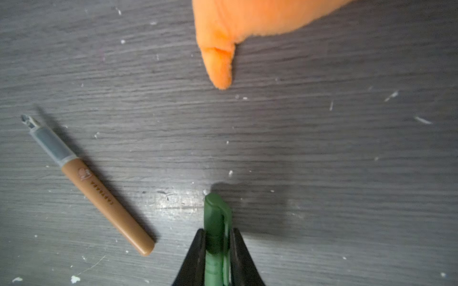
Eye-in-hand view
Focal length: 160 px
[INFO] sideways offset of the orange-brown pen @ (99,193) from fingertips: 79 millimeters to the left
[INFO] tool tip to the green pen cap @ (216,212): 16 millimeters
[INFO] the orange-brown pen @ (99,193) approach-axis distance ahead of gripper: 23 millimeters
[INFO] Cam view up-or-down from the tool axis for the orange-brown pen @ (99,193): up
